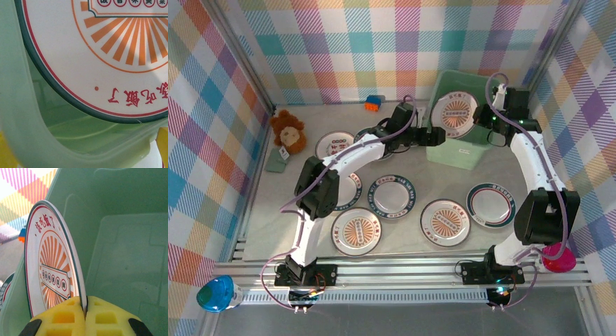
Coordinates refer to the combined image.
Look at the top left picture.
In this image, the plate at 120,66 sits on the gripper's right.
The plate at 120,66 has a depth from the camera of 4 inches.
